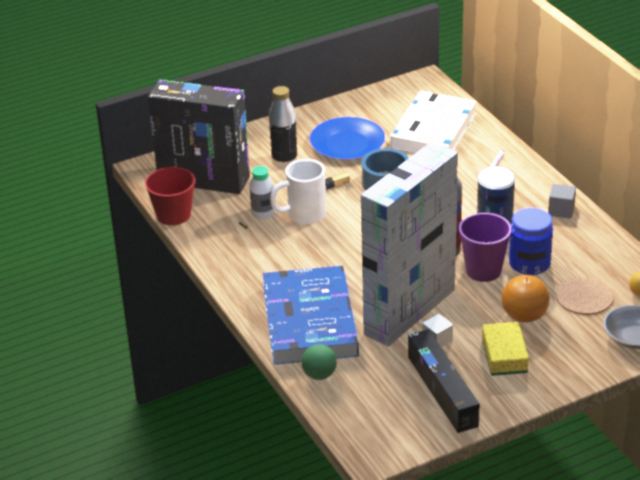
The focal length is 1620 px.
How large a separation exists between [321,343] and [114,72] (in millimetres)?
2170

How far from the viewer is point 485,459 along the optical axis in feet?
11.03

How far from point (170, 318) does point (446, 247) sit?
0.90 metres

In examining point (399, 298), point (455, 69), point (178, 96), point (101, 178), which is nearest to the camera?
point (399, 298)

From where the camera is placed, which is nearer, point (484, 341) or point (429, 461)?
point (429, 461)

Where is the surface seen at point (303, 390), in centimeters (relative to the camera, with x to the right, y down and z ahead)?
(-2.7, 24.3, 261.7)

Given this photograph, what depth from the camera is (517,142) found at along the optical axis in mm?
3165

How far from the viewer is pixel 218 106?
2945 millimetres

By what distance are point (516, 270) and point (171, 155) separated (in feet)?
2.26

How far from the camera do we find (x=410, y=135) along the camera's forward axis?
3.14 meters

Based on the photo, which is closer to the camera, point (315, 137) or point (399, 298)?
point (399, 298)

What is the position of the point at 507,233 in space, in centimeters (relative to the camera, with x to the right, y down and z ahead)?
(32.4, -1.1, 280.1)

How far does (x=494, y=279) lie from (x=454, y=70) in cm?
185.2

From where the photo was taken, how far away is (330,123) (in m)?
3.21

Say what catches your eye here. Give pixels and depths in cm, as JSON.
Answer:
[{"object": "cup", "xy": [171, 194], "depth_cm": 302.1}, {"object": "cube", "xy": [440, 329], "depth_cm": 267.1}]

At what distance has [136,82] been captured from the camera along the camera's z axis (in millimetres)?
4597

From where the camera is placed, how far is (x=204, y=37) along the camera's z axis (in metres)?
4.79

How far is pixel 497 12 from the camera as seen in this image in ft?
10.72
